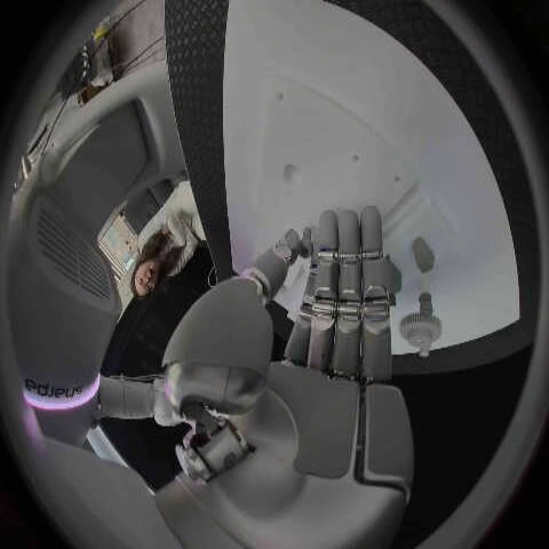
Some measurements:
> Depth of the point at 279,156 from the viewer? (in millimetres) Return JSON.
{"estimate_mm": 119}
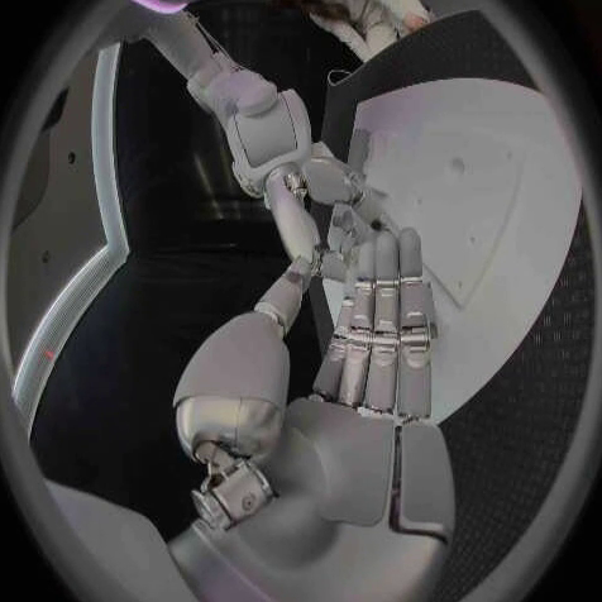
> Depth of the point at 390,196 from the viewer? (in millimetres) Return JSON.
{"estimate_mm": 195}
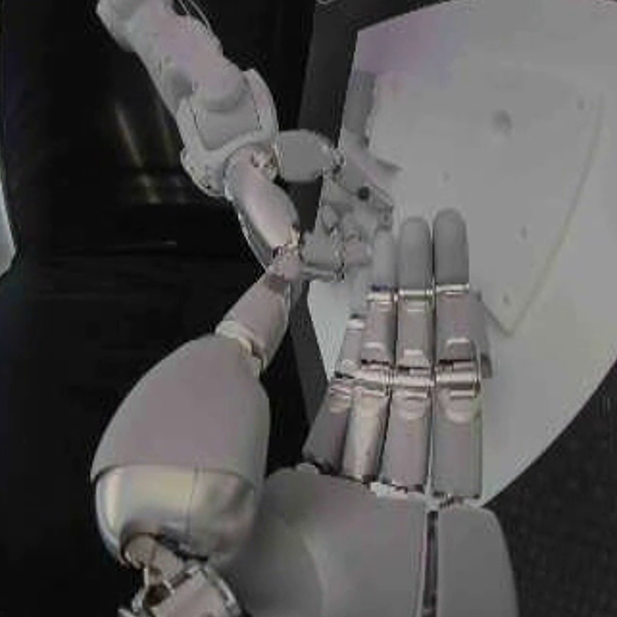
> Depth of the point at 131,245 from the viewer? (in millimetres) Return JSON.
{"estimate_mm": 694}
